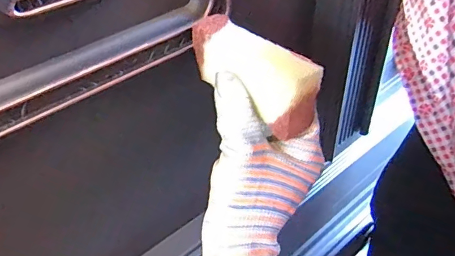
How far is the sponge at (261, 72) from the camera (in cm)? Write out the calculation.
Opposite edges: (192, 41), (316, 107)
Physical size: about 8.6 cm
Size in pixels = sqrt((316 - 192)^2 + (107 - 41)^2) = 140 px
Focal length: about 430 px
Depth = focal length * physical size / size in pixels = 430 * 8.6 / 140 = 26.4 cm
